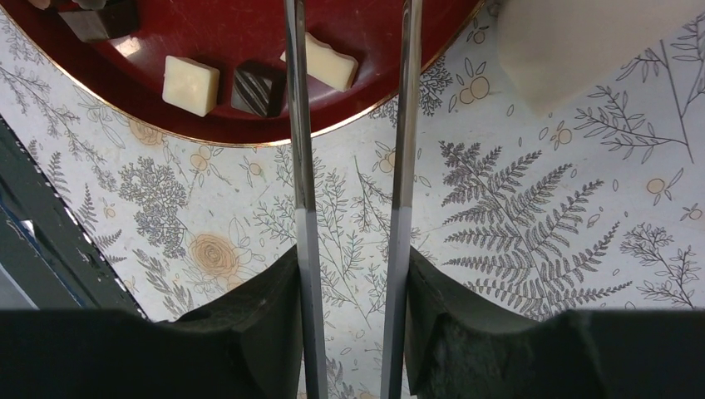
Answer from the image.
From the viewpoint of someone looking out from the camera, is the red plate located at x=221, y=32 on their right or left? Left.
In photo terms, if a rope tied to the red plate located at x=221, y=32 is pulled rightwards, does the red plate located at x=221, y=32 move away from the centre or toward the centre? Toward the centre.
